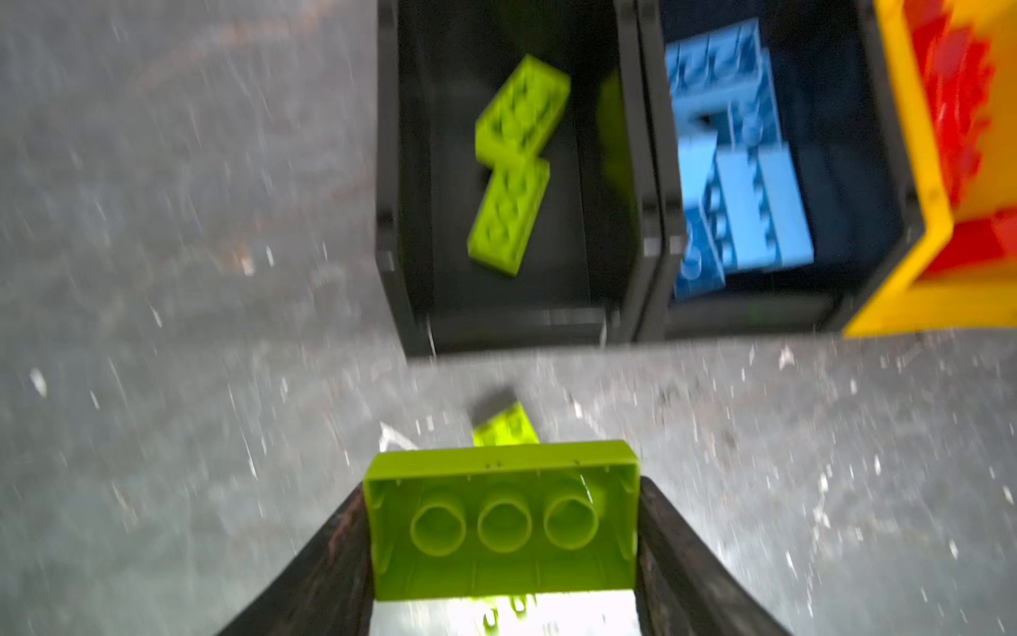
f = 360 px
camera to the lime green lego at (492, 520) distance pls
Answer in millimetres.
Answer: Depth: 82mm.
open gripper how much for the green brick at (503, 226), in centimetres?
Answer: That'd be about 3.3cm.
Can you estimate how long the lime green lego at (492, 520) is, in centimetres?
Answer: Approximately 6.0cm.
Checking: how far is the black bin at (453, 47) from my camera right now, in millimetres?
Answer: 209mm or so.
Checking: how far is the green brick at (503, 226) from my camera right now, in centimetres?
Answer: Around 21.0cm.
